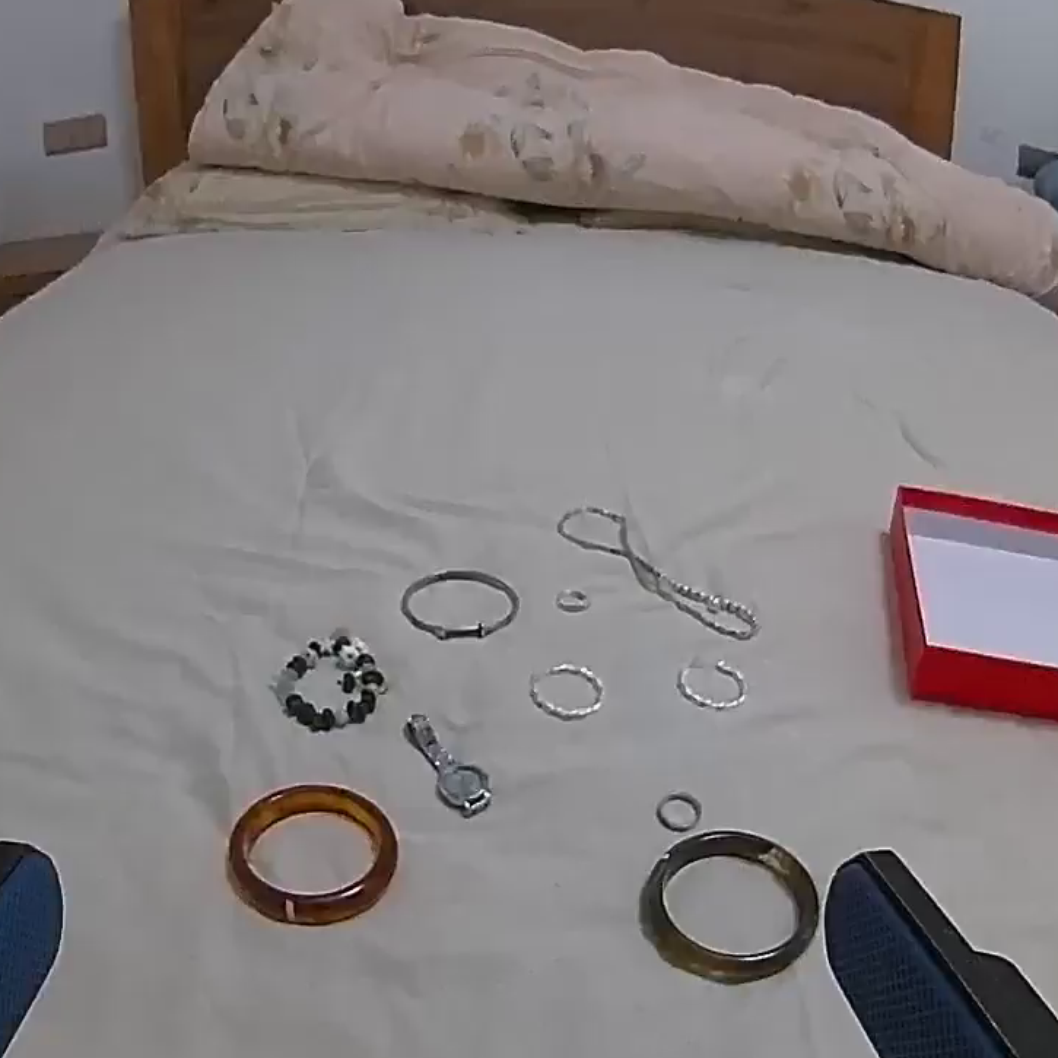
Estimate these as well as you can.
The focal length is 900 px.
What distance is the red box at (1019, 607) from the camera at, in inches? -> The camera is 20.5 in from the red box at (1019, 607).
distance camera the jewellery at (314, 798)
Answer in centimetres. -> I'd estimate 40.9 cm.
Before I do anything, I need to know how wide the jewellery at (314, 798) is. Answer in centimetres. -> Best guess: 7.5 cm.
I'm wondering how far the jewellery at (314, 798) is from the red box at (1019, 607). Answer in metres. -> ~0.473 m
